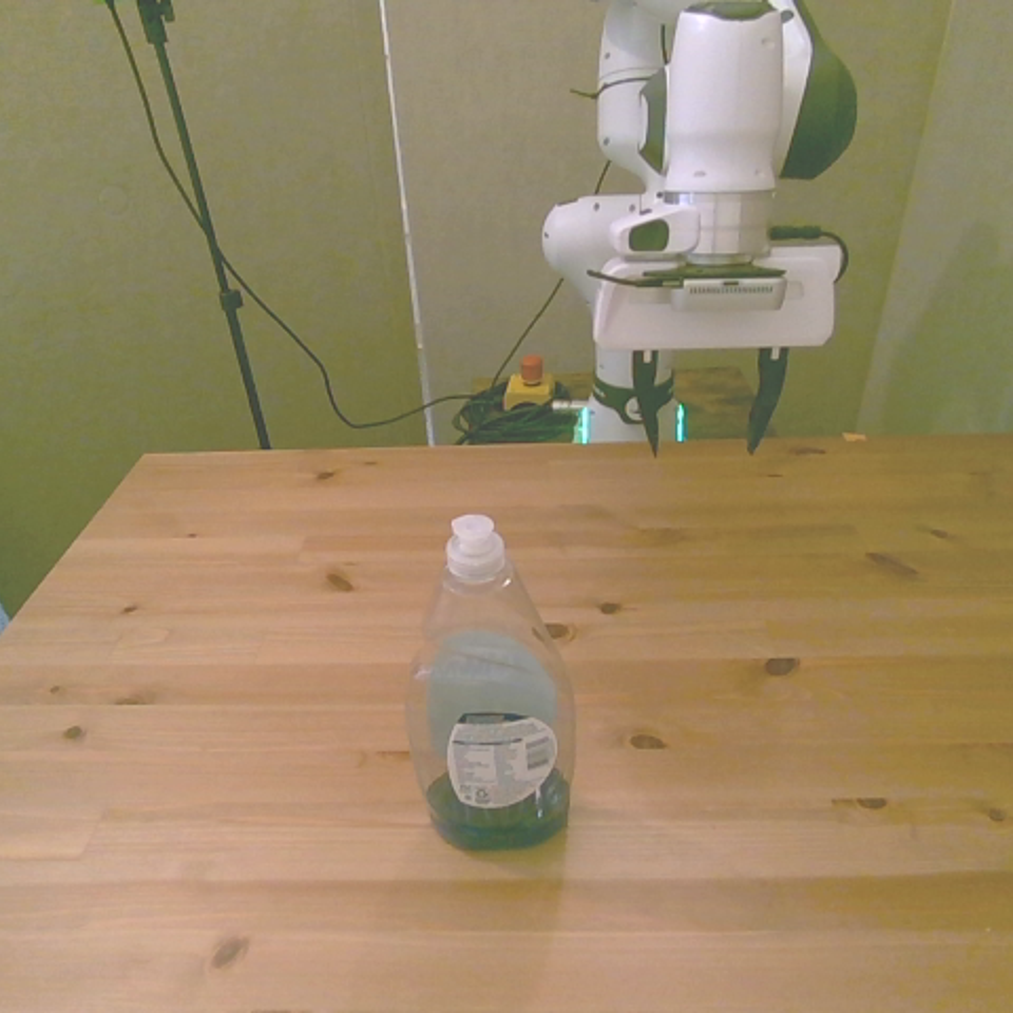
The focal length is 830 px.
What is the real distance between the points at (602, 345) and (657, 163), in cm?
15.4
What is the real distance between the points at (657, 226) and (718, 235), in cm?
4.7
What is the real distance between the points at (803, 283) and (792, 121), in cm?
13.4
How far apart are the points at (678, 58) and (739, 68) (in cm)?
4.9
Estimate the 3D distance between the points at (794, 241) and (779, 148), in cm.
8.6
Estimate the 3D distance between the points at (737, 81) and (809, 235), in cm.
13.8
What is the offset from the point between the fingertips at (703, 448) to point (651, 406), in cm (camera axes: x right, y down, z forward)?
-5.2, -3.5, -2.5
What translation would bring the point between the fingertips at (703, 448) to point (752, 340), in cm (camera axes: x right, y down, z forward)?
2.7, -8.5, -5.9
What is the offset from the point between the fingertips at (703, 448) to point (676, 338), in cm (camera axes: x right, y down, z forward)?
-3.6, -8.7, -5.7
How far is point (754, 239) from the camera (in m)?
0.634
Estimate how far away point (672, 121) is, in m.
0.623
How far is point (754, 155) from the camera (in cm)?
61.1
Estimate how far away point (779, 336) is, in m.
0.681
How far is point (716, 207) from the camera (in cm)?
62.0
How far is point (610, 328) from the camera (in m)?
0.685
